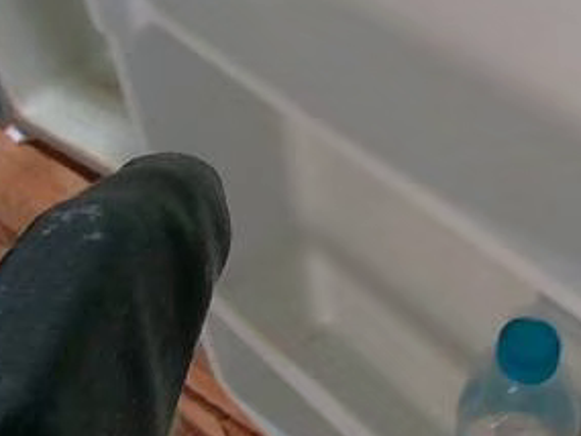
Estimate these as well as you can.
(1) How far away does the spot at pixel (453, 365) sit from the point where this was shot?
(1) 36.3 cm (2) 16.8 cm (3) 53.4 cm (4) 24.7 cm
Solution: 3
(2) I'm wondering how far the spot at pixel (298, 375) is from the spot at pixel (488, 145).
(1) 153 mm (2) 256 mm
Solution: 2
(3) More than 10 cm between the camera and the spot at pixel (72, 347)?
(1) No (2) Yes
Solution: 1
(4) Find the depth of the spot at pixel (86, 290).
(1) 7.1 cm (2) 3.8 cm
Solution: 1
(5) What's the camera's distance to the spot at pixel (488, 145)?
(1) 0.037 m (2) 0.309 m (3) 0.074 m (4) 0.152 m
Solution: 2
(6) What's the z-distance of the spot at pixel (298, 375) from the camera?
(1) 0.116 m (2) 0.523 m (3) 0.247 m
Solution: 2
